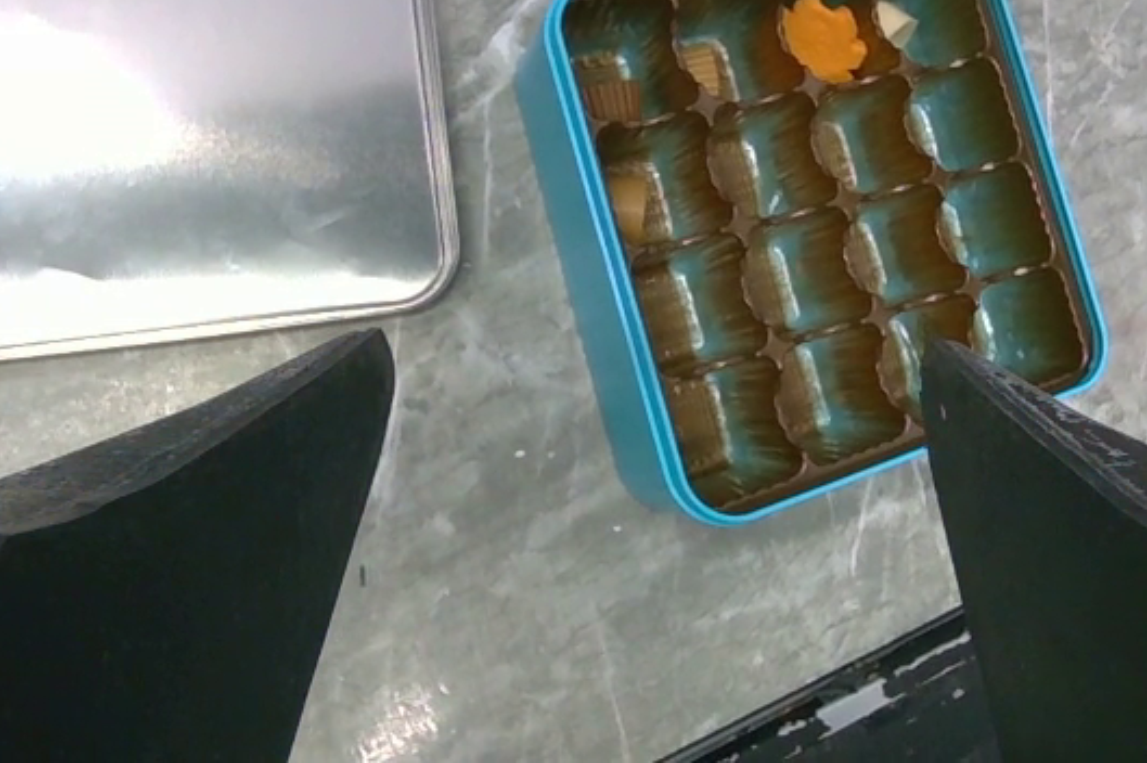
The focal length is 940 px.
Operator: Which half of a non-mirrored copy of this photo contains the orange flower-shaped cookie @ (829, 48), left or right?
Robot: right
Operator: Is the horizontal gap from the orange flower-shaped cookie to the right edge bigger than half the image width?
Robot: no
